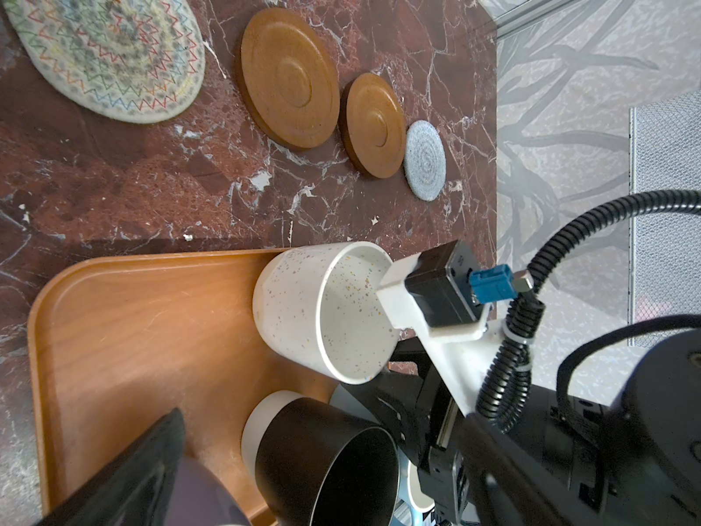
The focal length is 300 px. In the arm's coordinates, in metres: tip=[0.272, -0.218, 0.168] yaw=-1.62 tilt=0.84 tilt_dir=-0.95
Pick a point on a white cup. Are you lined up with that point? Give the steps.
White cup: at (318, 289)
Where the gripper would land if lowered straight down: (172, 342)
Gap right in the picture ≈ 0.054 m
Gap up in the picture ≈ 0.038 m
Picture right, in the arm's axes = (cos(yaw), sin(yaw)) = (cos(-1.62), sin(-1.62)) = (-0.049, -0.999)
Picture up, in the arm's axes = (-sin(yaw), cos(yaw)) = (0.999, -0.049)
Move = gap right · picture right + gap up · picture up = 0.054 · (-0.049, -0.999) + 0.038 · (0.999, -0.049) = (0.035, -0.056) m
Target = tip + move = (0.272, -0.218) + (0.035, -0.056) = (0.307, -0.274) m
Length of the move = √(0.035² + (-0.056)²) = 0.066 m
Lined up (within 0.02 m)? 0.066 ≥ 0.02, so no
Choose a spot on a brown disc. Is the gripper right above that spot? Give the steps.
Brown disc: at (288, 86)
Where the gripper would land if lowered straight down: (172, 342)
Gap right in the picture ≈ 0.093 m
Gap up in the picture ≈ 0.204 m
Picture right, in the arm's axes = (cos(yaw), sin(yaw)) = (cos(-1.62), sin(-1.62)) = (-0.049, -0.999)
Picture up, in the arm's axes = (-sin(yaw), cos(yaw)) = (0.999, -0.049)
Move = gap right · picture right + gap up · picture up = 0.093 · (-0.049, -0.999) + 0.204 · (0.999, -0.049) = (0.199, -0.103) m
Target = tip + move = (0.272, -0.218) + (0.199, -0.103) = (0.471, -0.321) m
Length of the move = √(0.199² + (-0.103)²) = 0.224 m
Lined up (within 0.02 m)? 0.224 ≥ 0.02, so no
